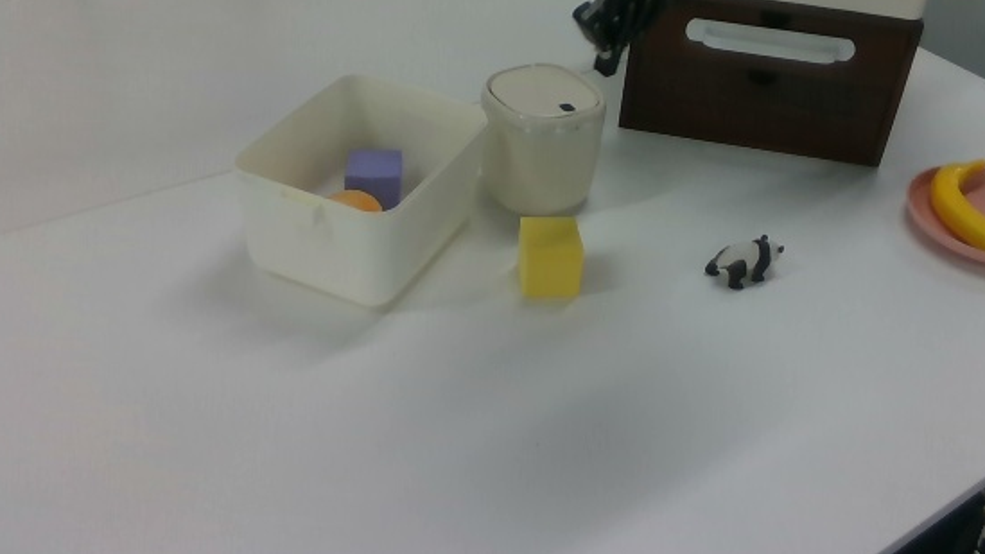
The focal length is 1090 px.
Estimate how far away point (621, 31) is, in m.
1.09
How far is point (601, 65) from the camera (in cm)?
112.8
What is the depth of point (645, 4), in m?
1.08
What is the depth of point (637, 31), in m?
1.12
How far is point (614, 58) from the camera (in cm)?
112.5
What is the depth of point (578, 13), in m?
1.06
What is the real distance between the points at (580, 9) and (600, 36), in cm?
3.6
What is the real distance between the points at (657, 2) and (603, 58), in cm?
7.9
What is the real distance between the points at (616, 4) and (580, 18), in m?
0.04
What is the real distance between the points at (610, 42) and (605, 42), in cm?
1.7
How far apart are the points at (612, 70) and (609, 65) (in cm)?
1.3
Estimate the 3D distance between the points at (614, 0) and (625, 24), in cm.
3.7
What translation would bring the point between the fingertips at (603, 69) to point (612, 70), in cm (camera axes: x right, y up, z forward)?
0.9, -0.3, -0.7
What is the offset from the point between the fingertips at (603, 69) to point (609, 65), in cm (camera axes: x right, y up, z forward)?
0.5, 0.2, -1.9
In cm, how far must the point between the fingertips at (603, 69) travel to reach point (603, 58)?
2.8
